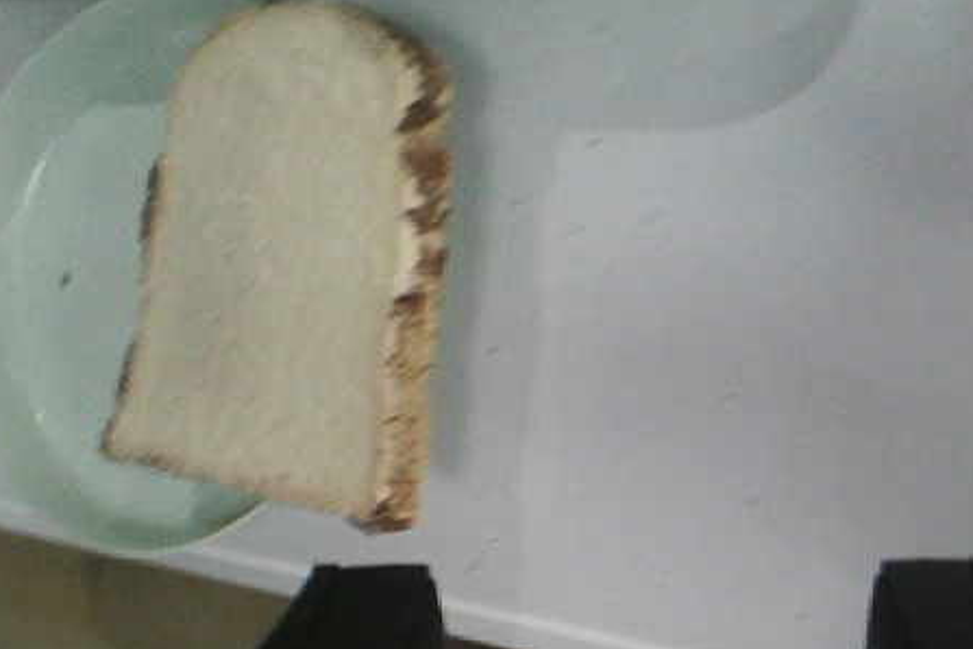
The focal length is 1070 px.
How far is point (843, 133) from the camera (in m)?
0.269
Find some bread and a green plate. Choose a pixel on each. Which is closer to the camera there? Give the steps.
Bread: at (281, 351), depth ≈ 29.5 cm
Green plate: at (44, 242), depth ≈ 38.3 cm
Compare the depths: 29.5 < 38.3
Answer: bread
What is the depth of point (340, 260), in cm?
28.7
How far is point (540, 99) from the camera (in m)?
0.308
